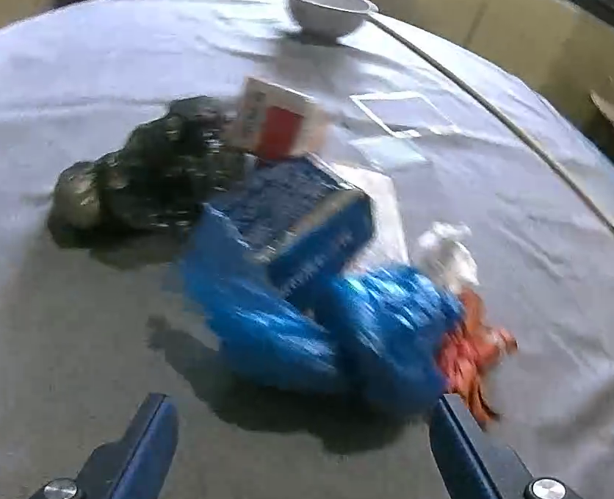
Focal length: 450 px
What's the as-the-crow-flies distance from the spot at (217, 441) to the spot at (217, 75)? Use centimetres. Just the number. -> 33.6
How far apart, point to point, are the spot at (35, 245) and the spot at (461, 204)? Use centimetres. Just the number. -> 31.3
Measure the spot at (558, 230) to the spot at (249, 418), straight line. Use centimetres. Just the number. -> 32.9
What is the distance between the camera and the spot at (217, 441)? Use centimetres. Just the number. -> 18.7
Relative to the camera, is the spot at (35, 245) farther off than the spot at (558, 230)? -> no
